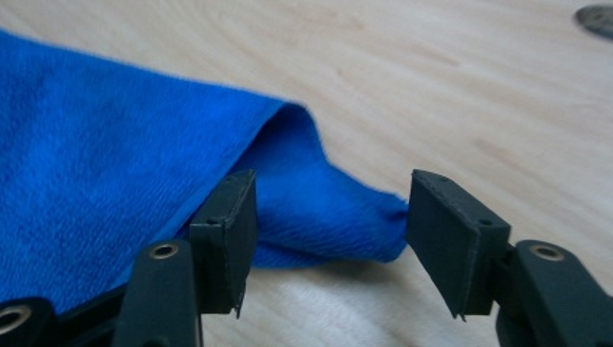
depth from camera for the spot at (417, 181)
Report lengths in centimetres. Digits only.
9.3
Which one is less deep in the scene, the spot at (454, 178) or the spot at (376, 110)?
spot at (454, 178)
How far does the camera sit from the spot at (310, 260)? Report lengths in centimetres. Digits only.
12.7
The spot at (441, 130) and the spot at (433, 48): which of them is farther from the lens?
spot at (433, 48)
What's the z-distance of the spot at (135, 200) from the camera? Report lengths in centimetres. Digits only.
13.9
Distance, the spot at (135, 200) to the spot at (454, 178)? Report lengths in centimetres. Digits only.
14.7
